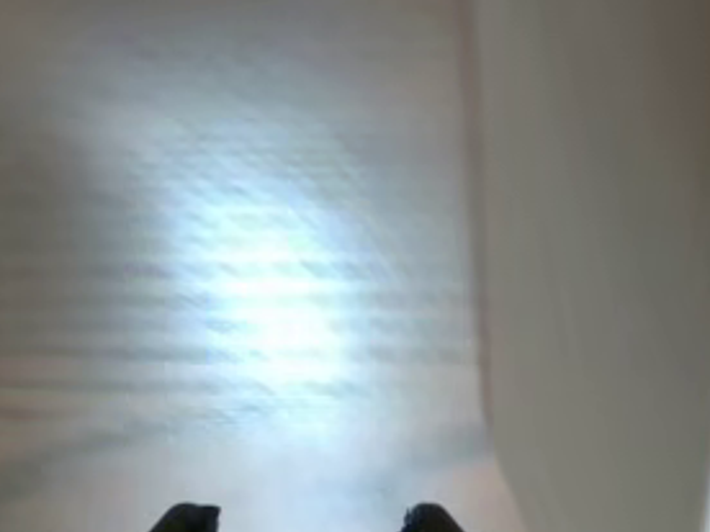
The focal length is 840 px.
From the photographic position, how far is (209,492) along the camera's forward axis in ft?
0.731

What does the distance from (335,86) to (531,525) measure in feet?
0.461

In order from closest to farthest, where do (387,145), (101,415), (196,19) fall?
1. (196,19)
2. (387,145)
3. (101,415)

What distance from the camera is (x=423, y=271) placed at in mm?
196

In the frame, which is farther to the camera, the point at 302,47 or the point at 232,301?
the point at 232,301

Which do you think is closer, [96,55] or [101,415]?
[96,55]

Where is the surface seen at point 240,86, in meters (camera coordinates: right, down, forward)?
(-0.023, -0.036, 0.164)

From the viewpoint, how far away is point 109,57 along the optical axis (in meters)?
0.157

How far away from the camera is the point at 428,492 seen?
23.6cm

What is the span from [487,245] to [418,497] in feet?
0.270

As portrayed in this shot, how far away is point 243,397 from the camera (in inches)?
8.15

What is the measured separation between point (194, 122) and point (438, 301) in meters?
0.073

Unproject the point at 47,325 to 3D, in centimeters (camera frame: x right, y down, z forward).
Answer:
(-7.0, 1.3, 18.6)

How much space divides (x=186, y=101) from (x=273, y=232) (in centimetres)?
3.6

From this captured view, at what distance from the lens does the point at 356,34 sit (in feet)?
0.535

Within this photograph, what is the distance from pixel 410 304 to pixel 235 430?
0.184 feet

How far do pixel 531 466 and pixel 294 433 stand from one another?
62mm

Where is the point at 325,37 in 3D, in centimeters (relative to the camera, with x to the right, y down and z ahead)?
(-0.6, -4.5, 16.2)

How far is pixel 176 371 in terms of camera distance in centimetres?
20.0

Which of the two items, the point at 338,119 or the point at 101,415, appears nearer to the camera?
the point at 338,119

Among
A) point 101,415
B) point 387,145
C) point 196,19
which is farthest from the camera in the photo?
point 101,415

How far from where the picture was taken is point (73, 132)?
0.164m

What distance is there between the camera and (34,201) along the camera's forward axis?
17.0 cm
